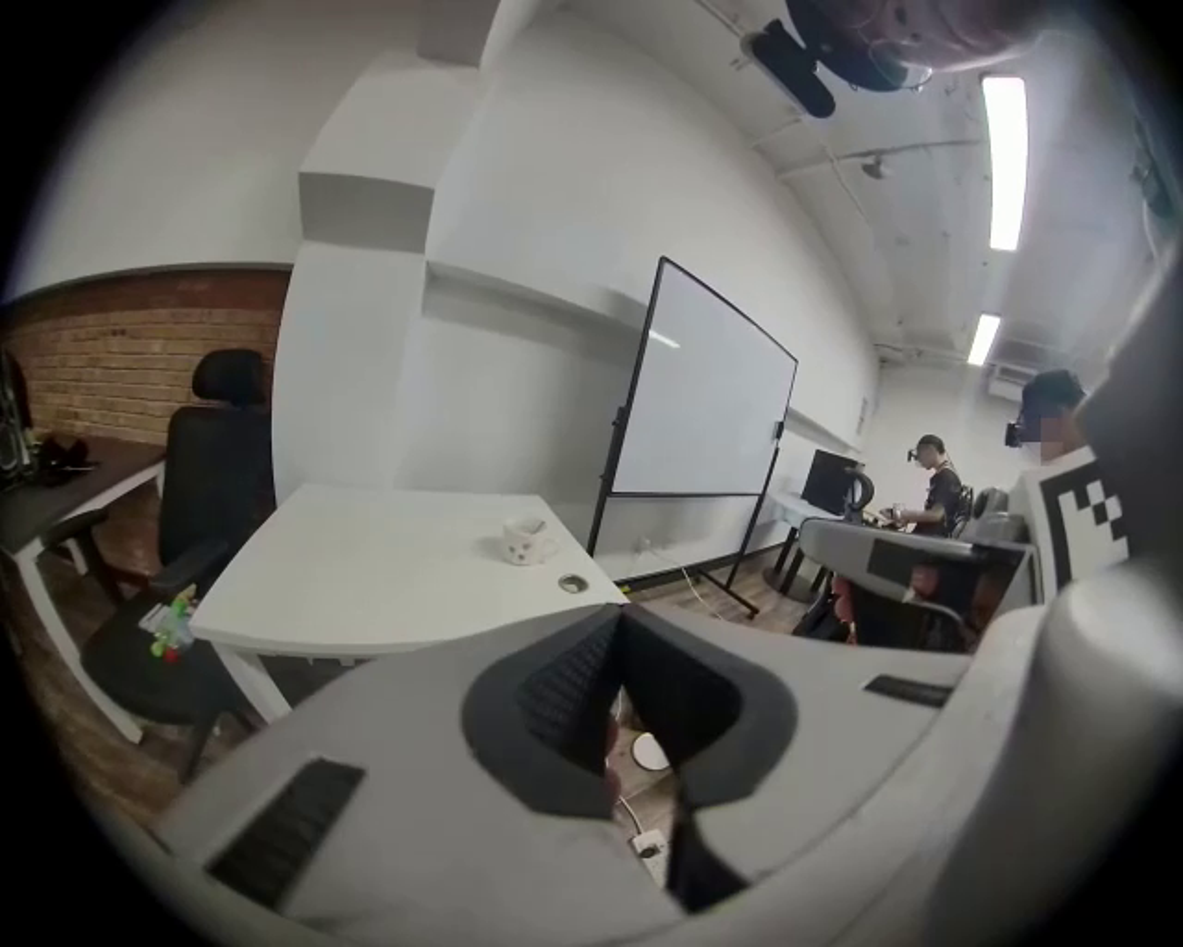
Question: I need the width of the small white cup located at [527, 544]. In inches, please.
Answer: 4.4 inches

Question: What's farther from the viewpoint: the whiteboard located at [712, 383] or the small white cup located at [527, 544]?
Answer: the whiteboard

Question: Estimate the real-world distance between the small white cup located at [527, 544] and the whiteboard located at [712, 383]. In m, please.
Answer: 0.997 metres

